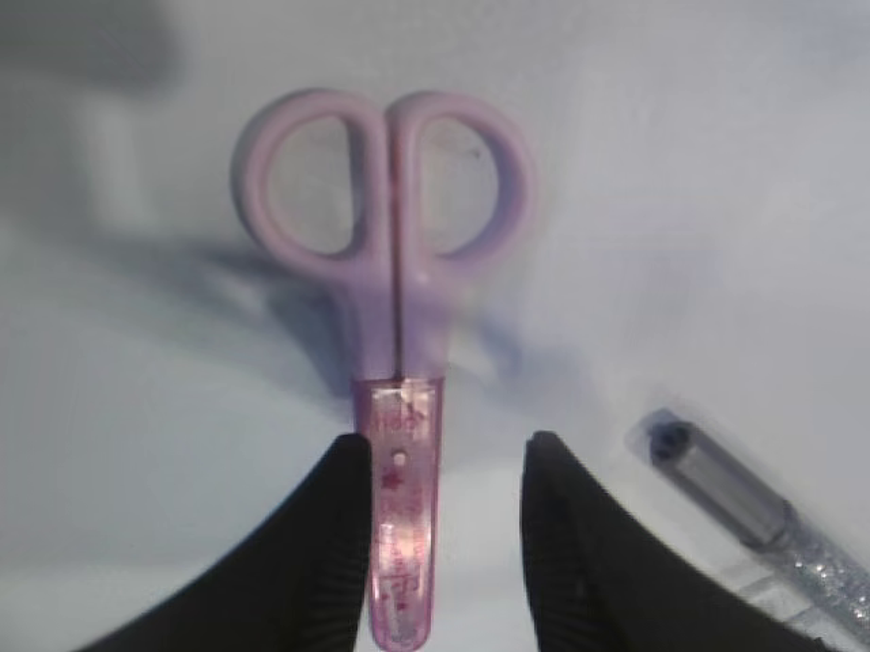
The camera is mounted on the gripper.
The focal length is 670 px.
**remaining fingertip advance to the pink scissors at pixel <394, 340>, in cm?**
2.1 centimetres or so.

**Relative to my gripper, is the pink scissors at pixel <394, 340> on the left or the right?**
From what I can see, left.

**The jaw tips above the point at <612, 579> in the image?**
Yes.

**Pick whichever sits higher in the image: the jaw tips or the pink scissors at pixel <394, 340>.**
In the image, the pink scissors at pixel <394, 340> appears higher than the jaw tips.

